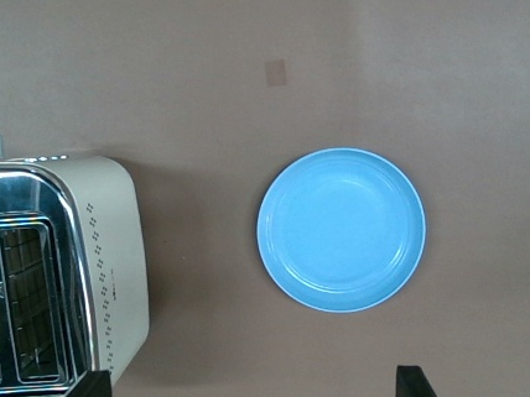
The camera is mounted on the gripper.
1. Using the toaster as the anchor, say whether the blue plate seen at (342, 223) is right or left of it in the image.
right
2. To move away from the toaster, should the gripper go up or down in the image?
down
